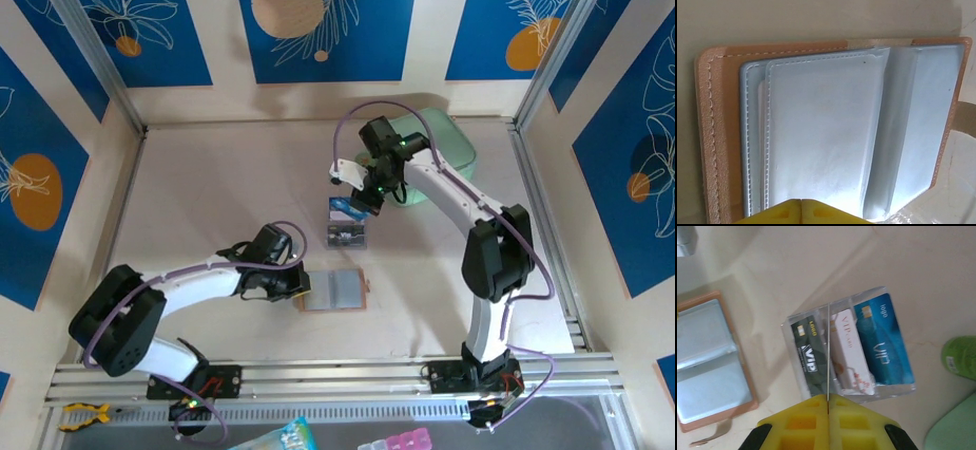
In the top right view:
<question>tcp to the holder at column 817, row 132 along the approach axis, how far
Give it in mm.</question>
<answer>Ignoring sideways offset, the holder at column 817, row 132 is ahead of the fingertips along the gripper's axis by 19 millimeters.</answer>
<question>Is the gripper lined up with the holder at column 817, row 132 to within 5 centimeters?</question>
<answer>Yes.</answer>
